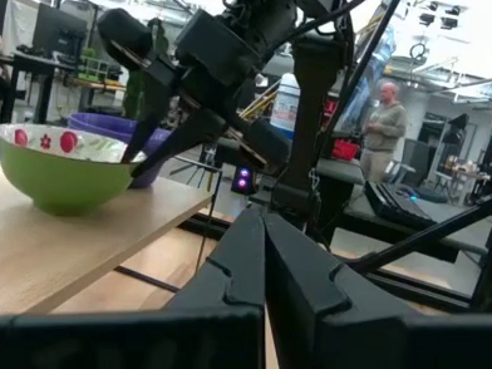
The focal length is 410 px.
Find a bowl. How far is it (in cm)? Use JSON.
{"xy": [59, 162], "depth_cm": 29.7}
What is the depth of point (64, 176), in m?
0.30
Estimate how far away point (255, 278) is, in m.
0.07
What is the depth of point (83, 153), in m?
0.41
